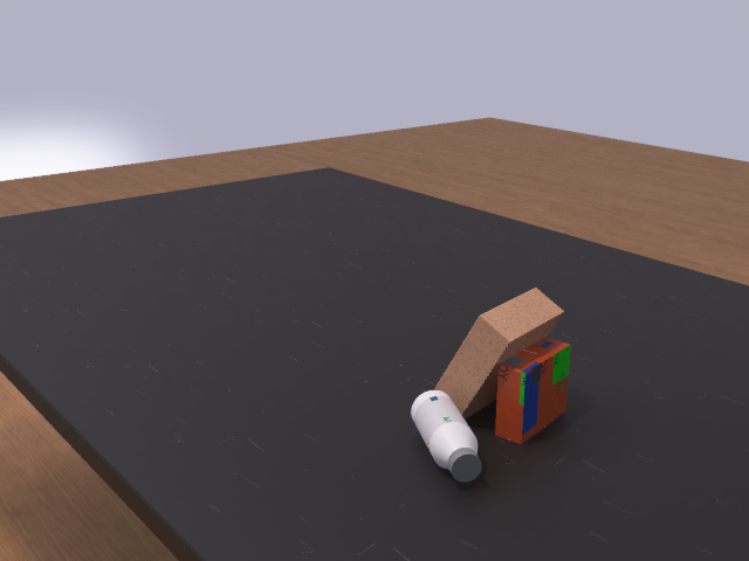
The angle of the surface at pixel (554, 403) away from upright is 0 degrees.
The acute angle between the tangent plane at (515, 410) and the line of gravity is 0 degrees.
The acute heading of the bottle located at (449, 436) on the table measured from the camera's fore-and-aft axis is 12 degrees.
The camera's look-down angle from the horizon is 19 degrees.
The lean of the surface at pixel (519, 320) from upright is 61 degrees.
